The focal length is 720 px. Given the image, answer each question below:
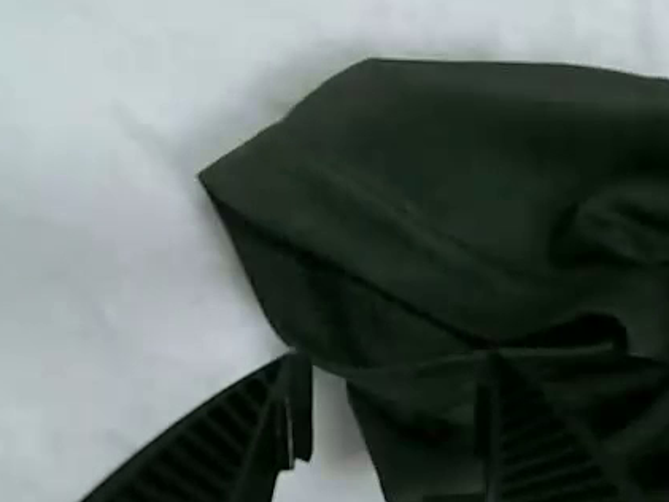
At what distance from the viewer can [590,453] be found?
0.329ft

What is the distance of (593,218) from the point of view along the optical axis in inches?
6.49

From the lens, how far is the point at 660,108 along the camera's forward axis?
154mm

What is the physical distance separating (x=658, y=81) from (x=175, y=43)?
10.5 centimetres

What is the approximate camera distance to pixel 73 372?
19.2 centimetres

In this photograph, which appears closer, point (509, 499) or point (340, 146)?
point (509, 499)

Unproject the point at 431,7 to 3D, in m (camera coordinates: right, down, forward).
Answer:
(0.021, -0.052, 0.154)

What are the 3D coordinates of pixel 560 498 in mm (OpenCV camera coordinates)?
(29, 32, 92)

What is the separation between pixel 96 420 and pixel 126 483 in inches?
4.33

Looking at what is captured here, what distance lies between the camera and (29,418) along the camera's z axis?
0.649ft

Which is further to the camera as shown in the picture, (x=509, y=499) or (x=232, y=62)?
(x=232, y=62)

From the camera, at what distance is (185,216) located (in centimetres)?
17.4

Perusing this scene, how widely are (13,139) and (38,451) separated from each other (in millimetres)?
90

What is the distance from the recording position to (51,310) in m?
0.184

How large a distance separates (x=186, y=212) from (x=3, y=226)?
4.4 cm

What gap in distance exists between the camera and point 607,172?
0.162 m

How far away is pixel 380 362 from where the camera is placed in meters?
0.175

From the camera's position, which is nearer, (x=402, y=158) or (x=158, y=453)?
(x=158, y=453)

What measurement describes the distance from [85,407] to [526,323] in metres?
0.120

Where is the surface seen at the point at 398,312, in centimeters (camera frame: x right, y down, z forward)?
(1.5, 1.5, 17.2)
